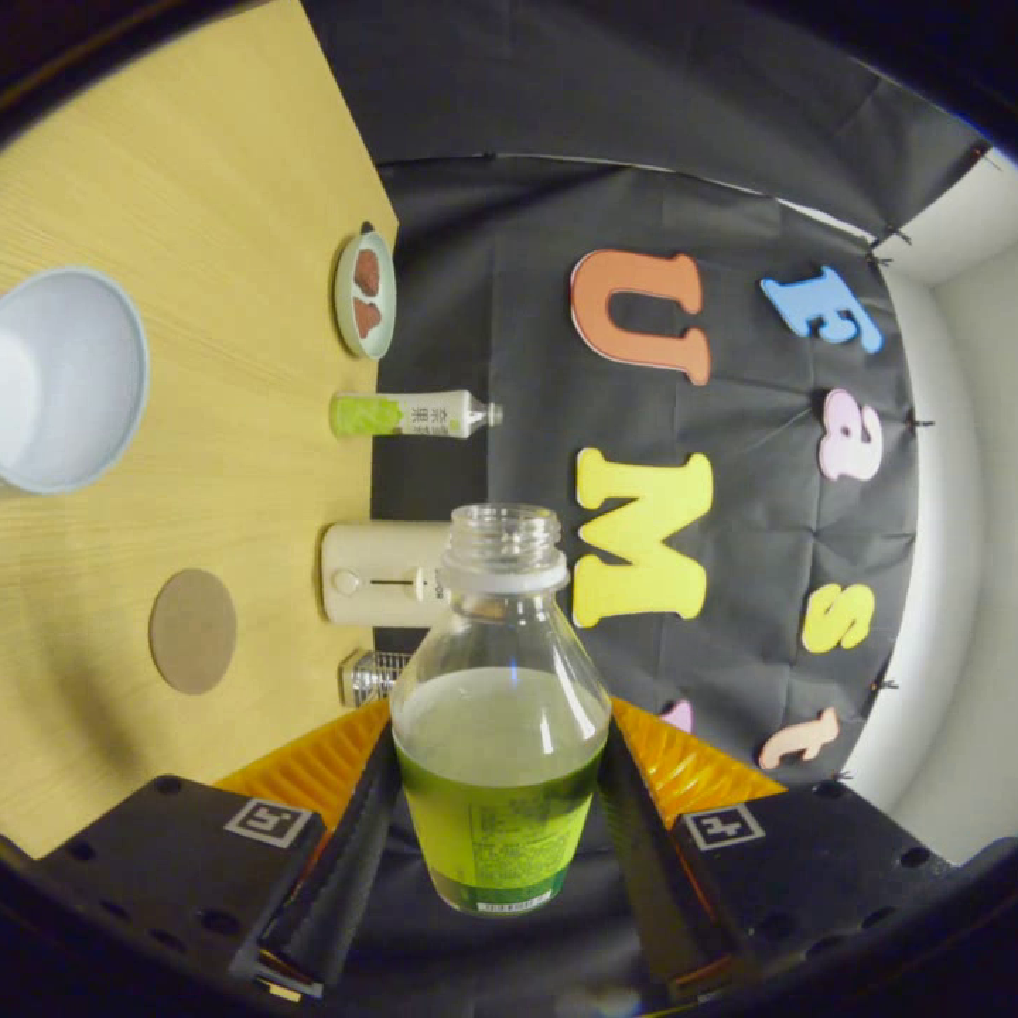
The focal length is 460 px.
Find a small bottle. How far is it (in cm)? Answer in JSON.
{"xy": [441, 414], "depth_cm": 51.5}
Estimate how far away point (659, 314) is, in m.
0.75
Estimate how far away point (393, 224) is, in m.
0.64
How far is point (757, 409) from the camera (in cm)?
79.8
